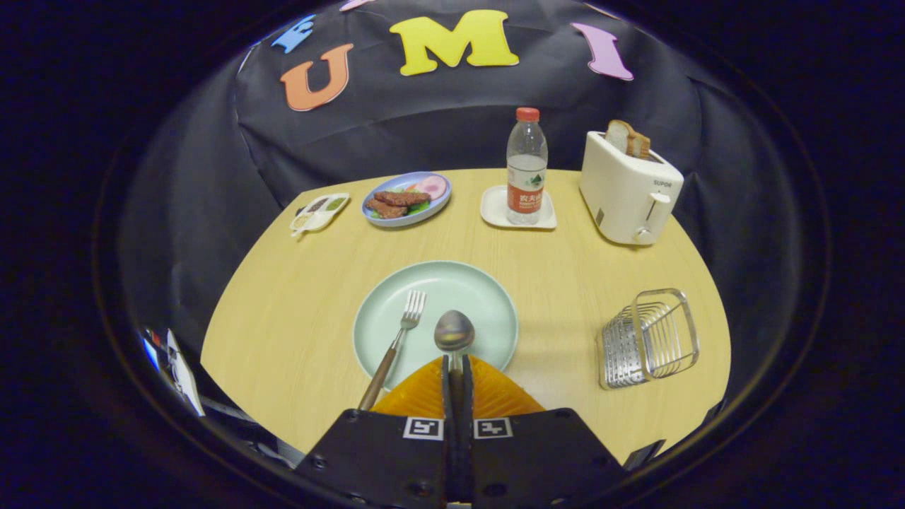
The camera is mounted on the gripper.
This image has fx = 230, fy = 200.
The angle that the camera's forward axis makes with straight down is 41°.
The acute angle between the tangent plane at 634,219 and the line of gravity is 1°.
